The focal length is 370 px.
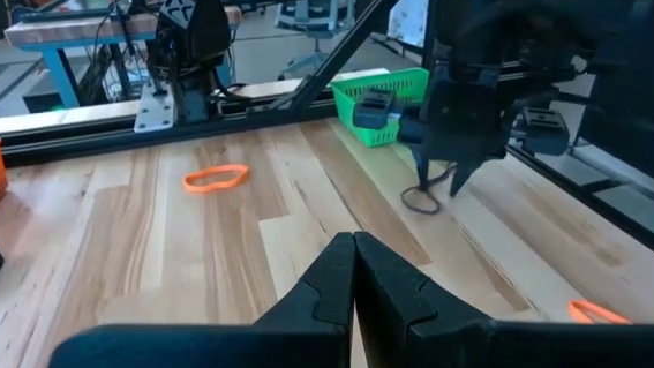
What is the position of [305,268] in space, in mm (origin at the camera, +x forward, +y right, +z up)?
(313, -18, -70)

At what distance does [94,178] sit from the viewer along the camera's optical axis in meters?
0.43

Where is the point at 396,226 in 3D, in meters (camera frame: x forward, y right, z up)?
(0.354, 0.065, -0.040)

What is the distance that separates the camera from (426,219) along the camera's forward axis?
0.36m

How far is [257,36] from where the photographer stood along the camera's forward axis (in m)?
3.59

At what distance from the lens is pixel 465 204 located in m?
0.38

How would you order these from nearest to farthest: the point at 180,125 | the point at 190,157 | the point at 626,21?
1. the point at 626,21
2. the point at 190,157
3. the point at 180,125

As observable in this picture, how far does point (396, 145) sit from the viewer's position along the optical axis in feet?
1.58

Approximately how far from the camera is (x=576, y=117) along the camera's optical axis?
2.23 m

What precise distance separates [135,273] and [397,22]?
12.042 feet

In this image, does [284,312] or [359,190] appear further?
[359,190]

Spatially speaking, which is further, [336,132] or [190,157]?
[336,132]

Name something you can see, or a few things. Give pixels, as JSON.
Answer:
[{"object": "green basket", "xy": [383, 90]}]

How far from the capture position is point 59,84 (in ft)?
4.42

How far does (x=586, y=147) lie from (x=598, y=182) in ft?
1.16

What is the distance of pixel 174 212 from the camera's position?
1.240 feet

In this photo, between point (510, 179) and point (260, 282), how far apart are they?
29.2 cm

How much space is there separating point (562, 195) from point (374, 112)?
218 mm
